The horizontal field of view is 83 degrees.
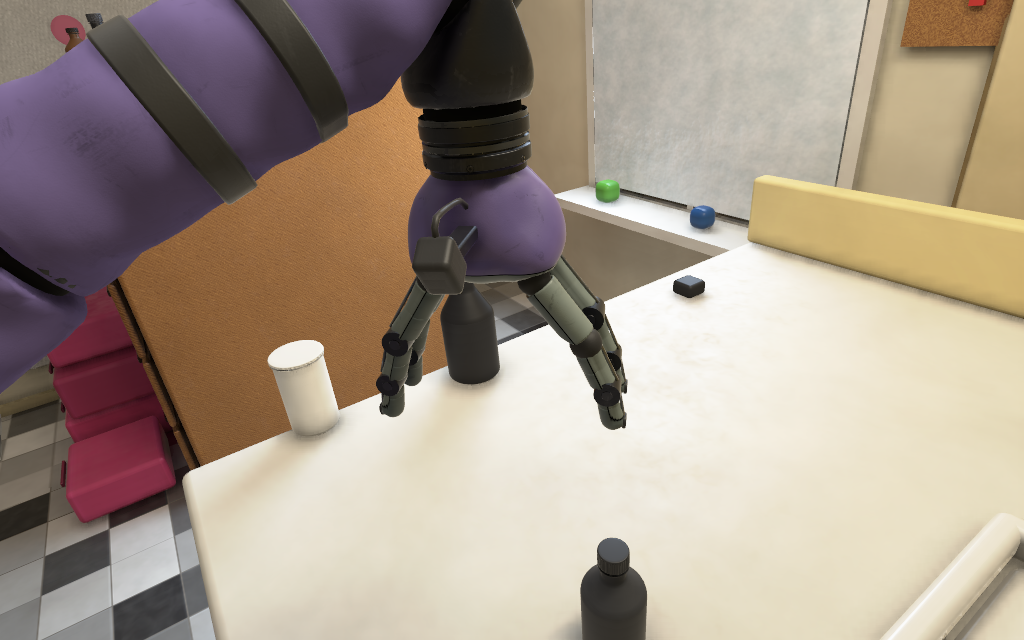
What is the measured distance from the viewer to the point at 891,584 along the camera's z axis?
58.7 centimetres

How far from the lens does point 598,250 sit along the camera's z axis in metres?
2.83

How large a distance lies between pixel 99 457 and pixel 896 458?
2386mm

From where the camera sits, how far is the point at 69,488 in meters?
1.92

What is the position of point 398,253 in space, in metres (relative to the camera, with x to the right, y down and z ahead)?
(-0.411, -0.241, 2.084)

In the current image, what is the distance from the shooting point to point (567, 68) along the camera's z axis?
258.8cm

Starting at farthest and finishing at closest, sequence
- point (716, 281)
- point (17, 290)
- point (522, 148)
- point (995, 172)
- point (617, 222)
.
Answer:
point (617, 222) > point (995, 172) > point (716, 281) > point (522, 148) > point (17, 290)

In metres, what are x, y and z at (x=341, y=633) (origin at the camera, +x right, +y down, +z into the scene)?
(-0.175, 0.322, 0.591)

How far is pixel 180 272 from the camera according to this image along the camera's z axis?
1.71 metres

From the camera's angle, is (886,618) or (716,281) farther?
(716,281)

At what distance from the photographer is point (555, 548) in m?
0.66

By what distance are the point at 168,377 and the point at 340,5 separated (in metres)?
1.89

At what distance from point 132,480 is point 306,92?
2.24 meters

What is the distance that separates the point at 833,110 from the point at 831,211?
63.3 centimetres

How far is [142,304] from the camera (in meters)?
1.68

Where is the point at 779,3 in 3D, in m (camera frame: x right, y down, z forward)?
(0.789, -0.934, 1.696)

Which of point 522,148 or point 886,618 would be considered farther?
point 886,618

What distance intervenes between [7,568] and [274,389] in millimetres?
959

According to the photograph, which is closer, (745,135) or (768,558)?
(768,558)

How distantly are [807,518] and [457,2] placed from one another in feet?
2.19

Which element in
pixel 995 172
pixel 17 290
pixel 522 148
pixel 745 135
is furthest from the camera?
pixel 745 135

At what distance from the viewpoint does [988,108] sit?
1.33 m

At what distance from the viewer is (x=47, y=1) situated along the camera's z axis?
7.241ft
